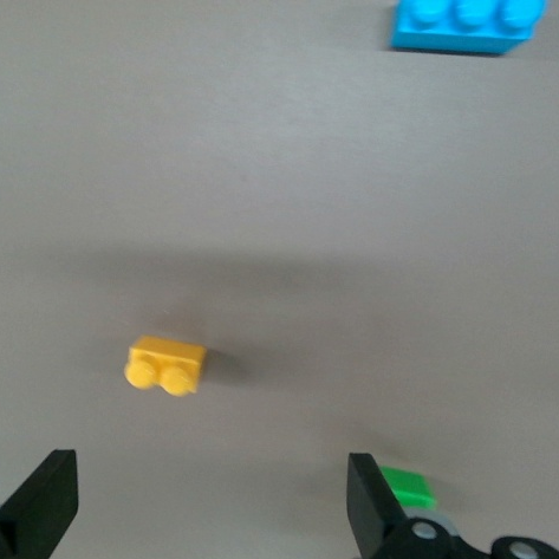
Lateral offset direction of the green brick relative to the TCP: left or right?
right
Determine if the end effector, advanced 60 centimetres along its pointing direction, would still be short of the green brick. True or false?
false
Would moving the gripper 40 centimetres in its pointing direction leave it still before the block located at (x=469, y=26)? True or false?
false
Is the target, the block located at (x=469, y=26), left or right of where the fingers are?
right
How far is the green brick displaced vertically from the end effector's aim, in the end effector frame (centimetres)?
15.4 down
